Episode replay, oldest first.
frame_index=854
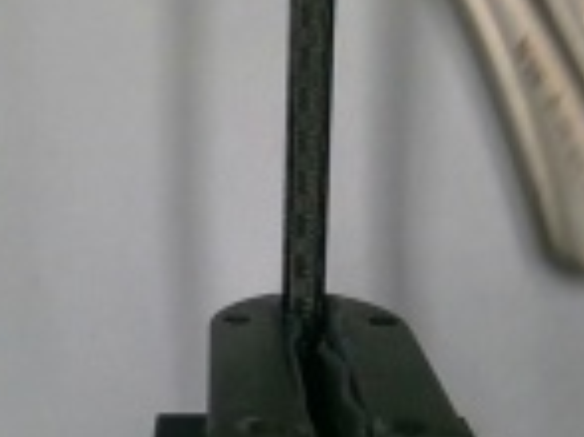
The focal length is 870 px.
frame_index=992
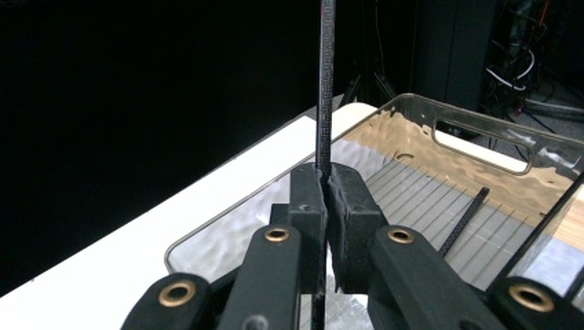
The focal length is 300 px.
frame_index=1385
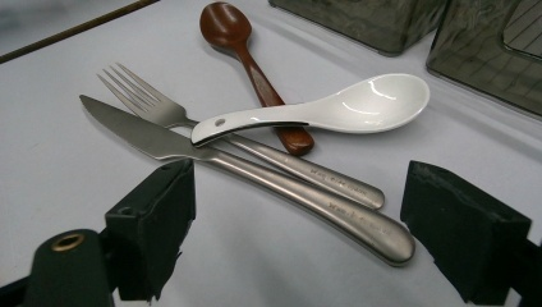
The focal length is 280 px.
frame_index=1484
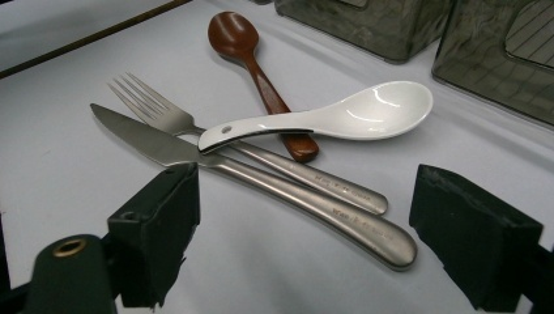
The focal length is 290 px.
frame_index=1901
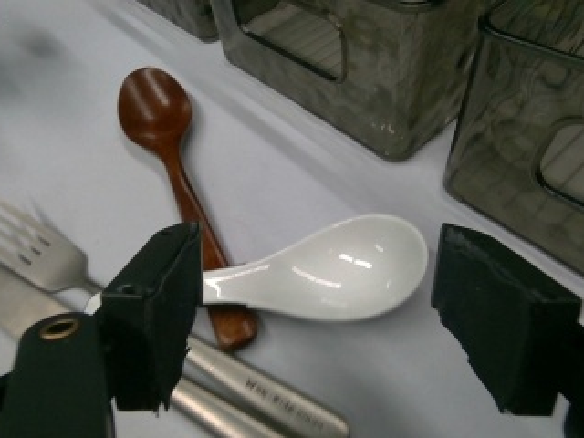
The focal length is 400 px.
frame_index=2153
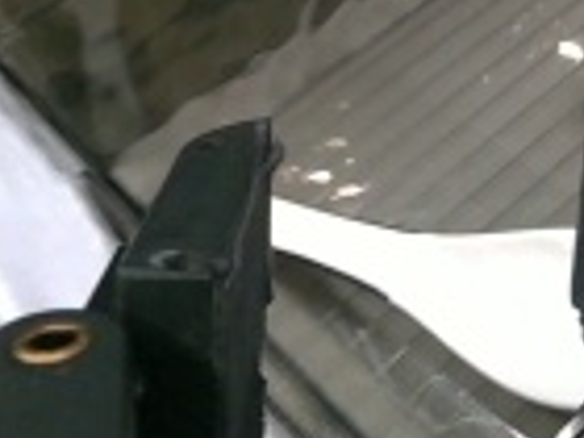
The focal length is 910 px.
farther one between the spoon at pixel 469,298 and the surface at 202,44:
The surface at 202,44
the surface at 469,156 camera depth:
25.7 cm
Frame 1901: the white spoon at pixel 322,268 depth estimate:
15.1 cm
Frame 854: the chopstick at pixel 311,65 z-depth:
9.3 cm
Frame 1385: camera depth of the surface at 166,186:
7.4 cm
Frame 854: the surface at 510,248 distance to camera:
14.5 cm
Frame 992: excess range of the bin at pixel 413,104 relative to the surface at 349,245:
21.9 cm
